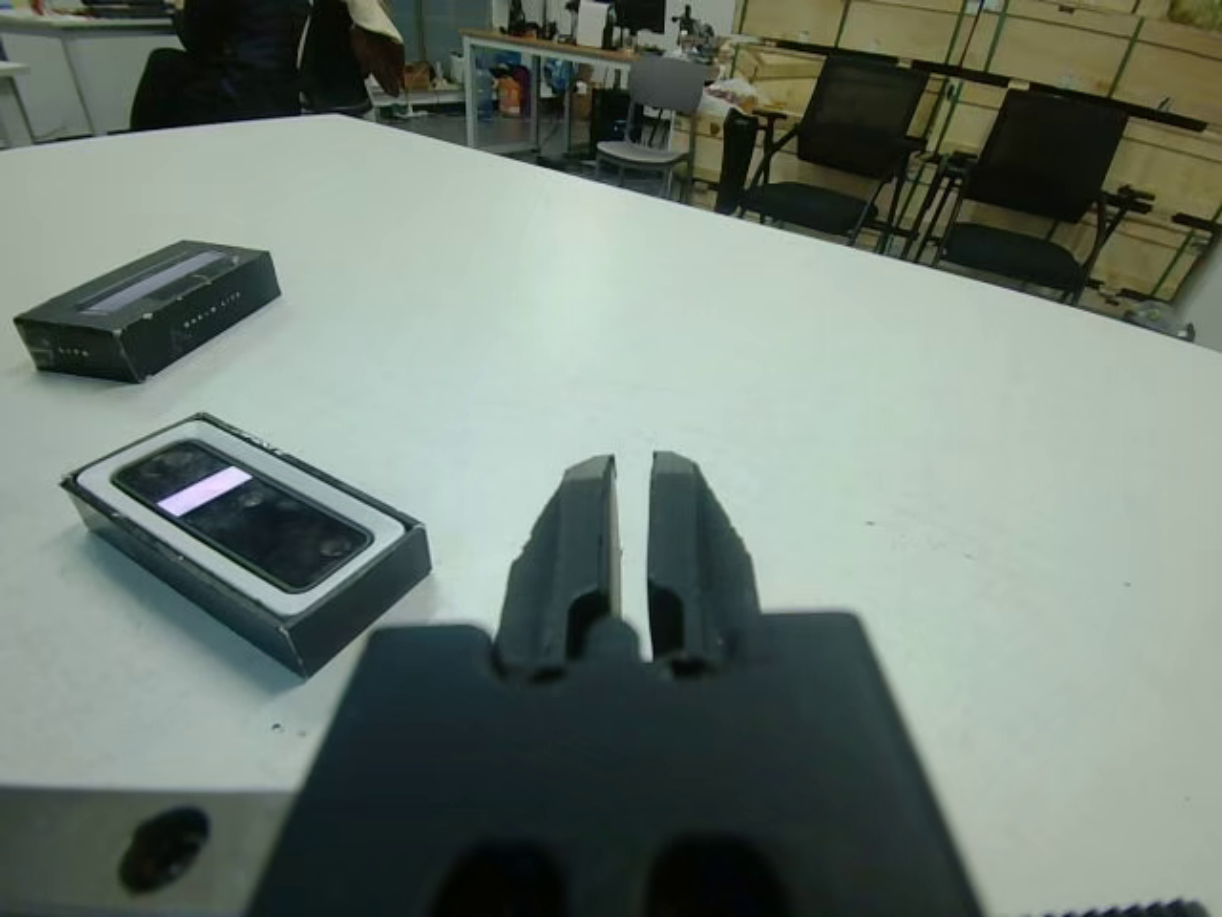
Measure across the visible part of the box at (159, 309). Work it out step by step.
True size: about 12.0 cm
Opposite edges: (39, 366), (269, 259)
Size in pixels = sqrt((269 - 39)^2 + (366 - 259)^2) = 254 px
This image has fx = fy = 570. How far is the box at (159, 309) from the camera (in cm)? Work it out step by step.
Depth = focal length * true size / size in pixels = 570 * 12.0 / 254 = 26.9 cm
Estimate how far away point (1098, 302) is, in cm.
226.0
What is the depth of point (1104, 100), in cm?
202.7
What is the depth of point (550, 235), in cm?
47.7
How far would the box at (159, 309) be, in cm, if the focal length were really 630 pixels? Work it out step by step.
Depth = focal length * true size / size in pixels = 630 * 12.0 / 254 = 29.8 cm
